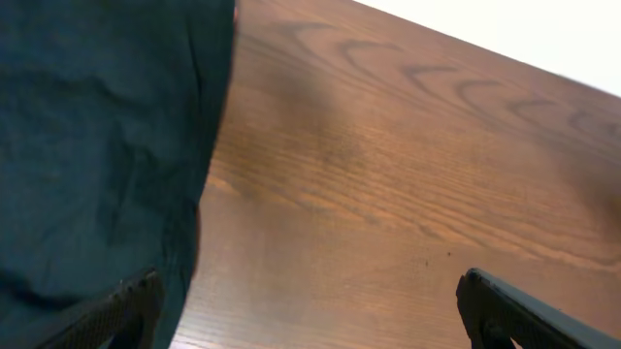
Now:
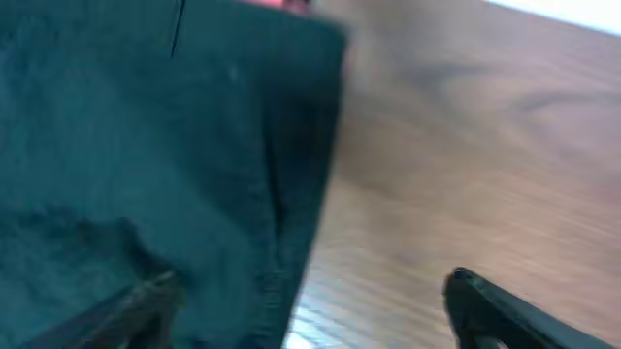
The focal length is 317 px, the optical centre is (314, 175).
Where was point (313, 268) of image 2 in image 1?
[223, 136]
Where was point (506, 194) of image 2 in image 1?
[338, 92]
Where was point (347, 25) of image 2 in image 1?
out of view
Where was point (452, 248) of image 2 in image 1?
[309, 122]
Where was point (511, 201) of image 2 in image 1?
[341, 96]
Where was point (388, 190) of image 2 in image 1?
[268, 90]
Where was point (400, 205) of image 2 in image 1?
[276, 98]
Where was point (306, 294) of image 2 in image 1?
[219, 152]
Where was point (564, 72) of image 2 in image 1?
[364, 30]
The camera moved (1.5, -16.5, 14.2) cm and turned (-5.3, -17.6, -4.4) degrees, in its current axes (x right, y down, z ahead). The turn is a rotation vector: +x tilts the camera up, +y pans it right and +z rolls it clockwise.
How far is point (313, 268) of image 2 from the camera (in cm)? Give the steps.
Same point in image 1: (223, 136)
Lens distortion: small
Without the rotation = (223, 136) rotated by (5.3, 17.6, 4.4) degrees = (326, 105)
Shift in y = 105 - 268 = -163 px
Pixels from centre = 105 - 175 = -70 px
Depth = (focal length * move down - pixels from centre * move ahead) / shift = (317 * (-16.5) - (-70) * 14.2) / (-163) = (-5230.5 - (-994)) / (-163) = -4236.5 / (-163) = 26.0 cm
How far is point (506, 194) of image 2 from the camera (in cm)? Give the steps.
Same point in image 1: (338, 92)
Lens distortion: small
Without the rotation = (338, 92) rotated by (5.3, 17.6, 4.4) degrees = (453, 58)
Shift in y = 58 - 194 = -136 px
Pixels from centre = 58 - 175 = -117 px
Depth = (focal length * move down - pixels from centre * move ahead) / shift = (317 * (-16.5) - (-117) * 14.2) / (-136) = (-5230.5 - (-1661.4)) / (-136) = -3569.1 / (-136) = 26.2 cm
